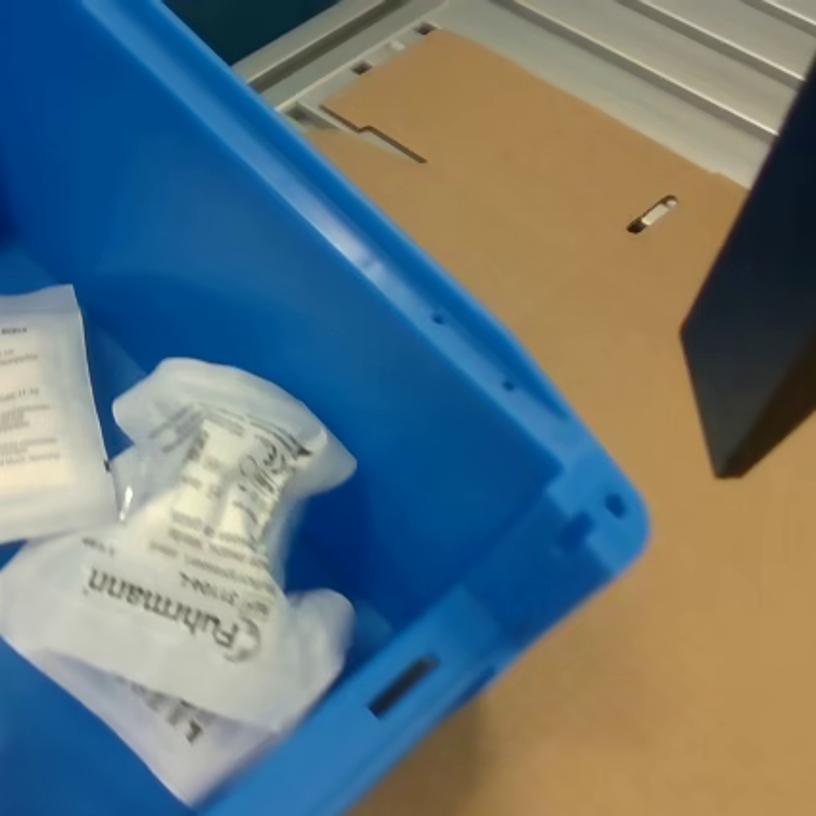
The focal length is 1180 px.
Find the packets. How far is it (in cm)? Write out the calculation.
Location: (177, 557)
Opposite edges: (127, 678), (313, 416)
Size in pixels = √((313 - 127)² + (678 - 416)²) = 321 px
True size ≈ 7.9 cm
Depth = focal length × true size / size in pixels = 1180 × 7.9 / 321 = 29.0 cm
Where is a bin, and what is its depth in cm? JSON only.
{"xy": [525, 444], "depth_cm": 24.0}
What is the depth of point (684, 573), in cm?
35.4
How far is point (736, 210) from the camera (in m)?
0.45
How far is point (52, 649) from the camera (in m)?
0.29
